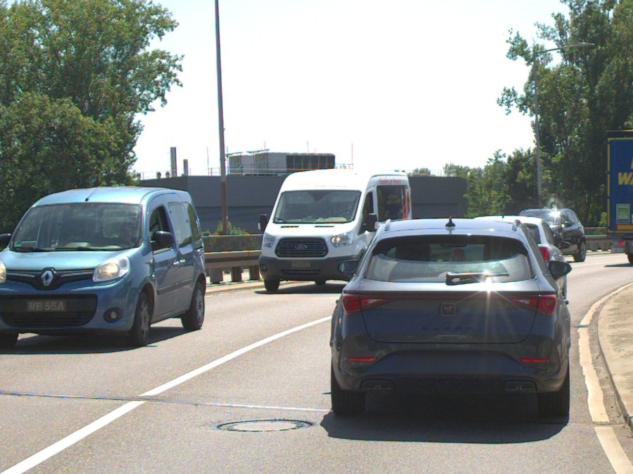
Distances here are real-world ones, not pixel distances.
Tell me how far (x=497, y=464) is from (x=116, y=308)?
8.99 m

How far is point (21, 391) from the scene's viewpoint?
14.9 m

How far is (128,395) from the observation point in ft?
47.9

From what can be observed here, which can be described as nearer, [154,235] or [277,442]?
[277,442]

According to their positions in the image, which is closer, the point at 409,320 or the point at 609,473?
the point at 609,473

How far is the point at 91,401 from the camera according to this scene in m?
14.4

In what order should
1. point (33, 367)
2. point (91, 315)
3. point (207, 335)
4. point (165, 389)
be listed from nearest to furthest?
point (165, 389) < point (33, 367) < point (91, 315) < point (207, 335)

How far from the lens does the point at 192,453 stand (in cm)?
1125

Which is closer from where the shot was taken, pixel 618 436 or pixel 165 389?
pixel 618 436

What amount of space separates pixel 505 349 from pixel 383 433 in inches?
48.2

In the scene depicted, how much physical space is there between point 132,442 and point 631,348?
776cm

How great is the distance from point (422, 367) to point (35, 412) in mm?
3586

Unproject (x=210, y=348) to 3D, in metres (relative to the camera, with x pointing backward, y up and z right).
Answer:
(-19.23, -1.22, -1.17)

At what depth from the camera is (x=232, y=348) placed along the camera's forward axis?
19169 millimetres

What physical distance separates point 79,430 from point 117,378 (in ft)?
12.1

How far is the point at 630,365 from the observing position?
53.2 feet

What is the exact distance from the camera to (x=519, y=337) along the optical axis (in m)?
11.5

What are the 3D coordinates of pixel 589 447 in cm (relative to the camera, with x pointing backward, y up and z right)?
(-1139, -137, 179)

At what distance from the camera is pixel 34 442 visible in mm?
11593

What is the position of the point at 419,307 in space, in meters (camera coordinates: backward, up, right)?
(-11.53, -0.47, 0.68)

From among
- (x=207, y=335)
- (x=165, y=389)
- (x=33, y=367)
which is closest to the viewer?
(x=165, y=389)

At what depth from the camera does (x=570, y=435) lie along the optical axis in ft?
39.3

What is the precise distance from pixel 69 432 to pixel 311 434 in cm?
169
